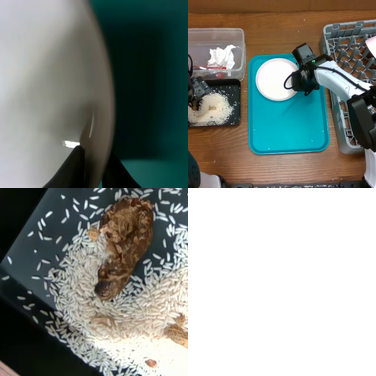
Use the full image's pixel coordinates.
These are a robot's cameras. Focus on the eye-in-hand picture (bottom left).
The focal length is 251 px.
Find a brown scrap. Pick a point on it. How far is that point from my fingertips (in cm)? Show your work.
Where the fingertips would meet: pixel (115, 338), depth ≈ 9.5 cm
Brown scrap: pixel (121, 245), depth ≈ 15.2 cm
Ahead = object depth - fingertip depth = 15.2 - 9.5 = 5.7 cm
Right of the fingertips ≈ 0.3 cm
Down from the fingertips ≈ -3.6 cm
Distance = sqrt(ahead^2 + right^2 + down^2) = sqrt(5.7^2 + 0.3^2 + (-3.6)^2) = 6.7 cm
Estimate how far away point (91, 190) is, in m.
0.175
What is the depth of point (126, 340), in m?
0.189
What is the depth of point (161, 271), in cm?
17.7
